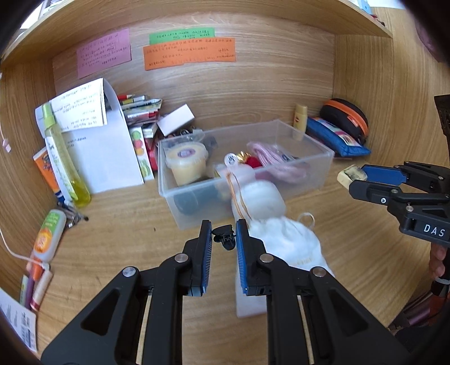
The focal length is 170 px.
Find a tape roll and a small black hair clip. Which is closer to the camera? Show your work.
Tape roll: pixel (186, 157), depth ≈ 25.4 cm
Small black hair clip: pixel (224, 236), depth ≈ 11.5 cm
Comparison: 11.5 < 25.4
Answer: small black hair clip
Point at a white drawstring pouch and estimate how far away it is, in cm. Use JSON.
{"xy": [284, 239], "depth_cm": 14.7}
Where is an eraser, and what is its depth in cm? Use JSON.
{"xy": [350, 174], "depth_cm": 14.2}
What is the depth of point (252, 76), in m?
0.360
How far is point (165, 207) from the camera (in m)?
0.261
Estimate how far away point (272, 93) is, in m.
0.396
